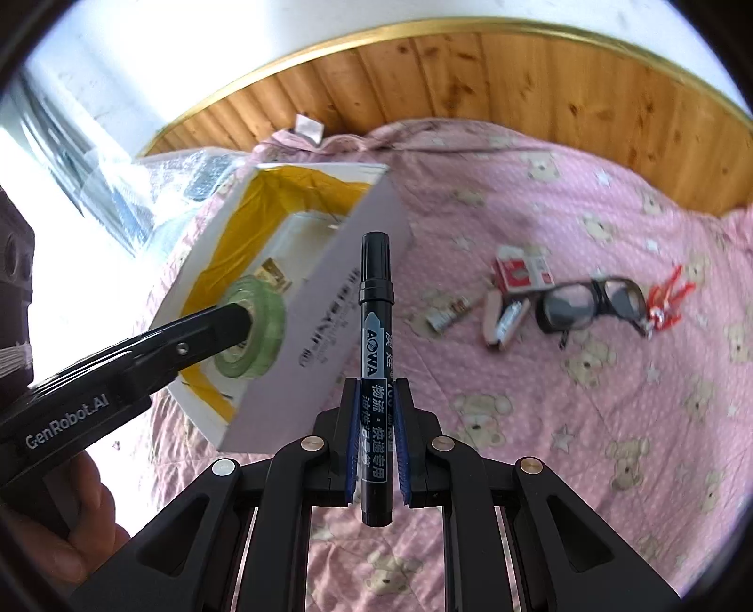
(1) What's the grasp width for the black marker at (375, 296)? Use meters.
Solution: 0.012 m
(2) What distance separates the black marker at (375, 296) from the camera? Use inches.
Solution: 4.9 in
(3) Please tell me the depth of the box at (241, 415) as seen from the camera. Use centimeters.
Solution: 20.3 cm
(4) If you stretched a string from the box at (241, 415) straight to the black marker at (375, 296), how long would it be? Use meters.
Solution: 0.159 m
